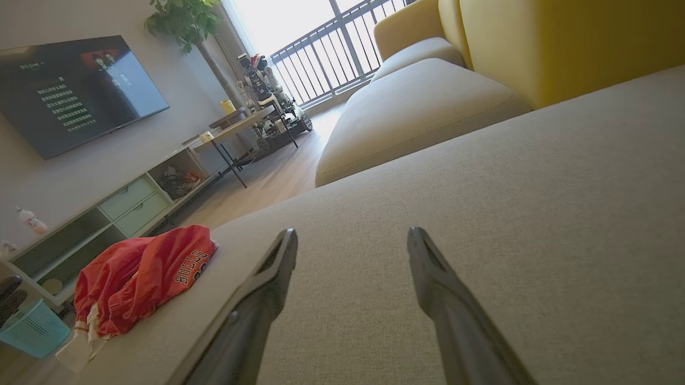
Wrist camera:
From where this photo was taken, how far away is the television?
217.7 cm
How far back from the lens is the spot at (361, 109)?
110.9 cm
